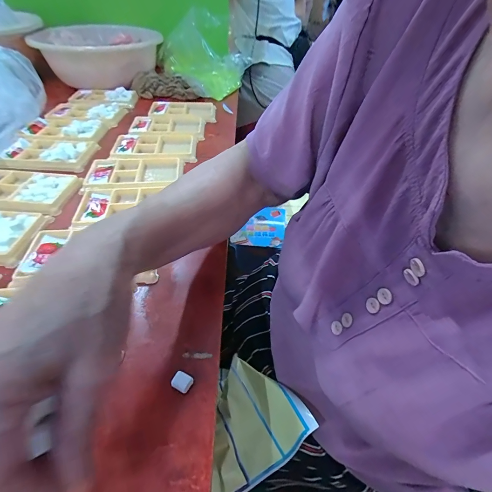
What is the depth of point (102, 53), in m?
0.583
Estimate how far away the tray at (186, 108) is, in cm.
58.2
